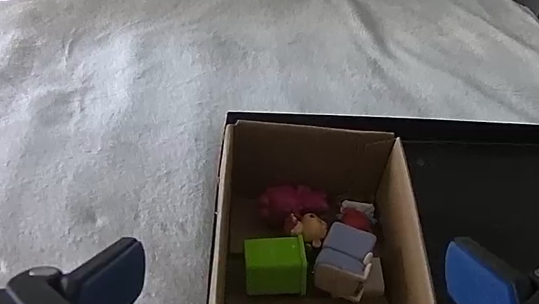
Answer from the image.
<question>How wide does the green block measure?
[1] 1.8 inches [2] 0.7 inches [3] 1.1 inches [4] 0.4 inches</question>
<answer>[1]</answer>
<question>What's the camera depth reading for the green block?
[1] 8.9 inches [2] 14.7 inches [3] 5.4 inches</question>
<answer>[2]</answer>
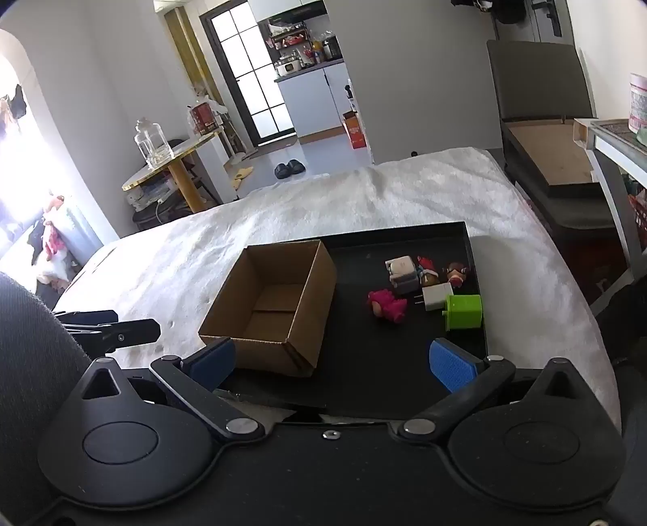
<question>How wide does the small beige cube toy at (403, 272) measure?
[1] 1.7 inches [2] 0.4 inches [3] 0.8 inches [4] 3.5 inches</question>
<answer>[1]</answer>
<question>What's the camera depth reading for the small red figurine at (383, 302)?
[1] 16.5 inches [2] 30.6 inches</question>
<answer>[1]</answer>
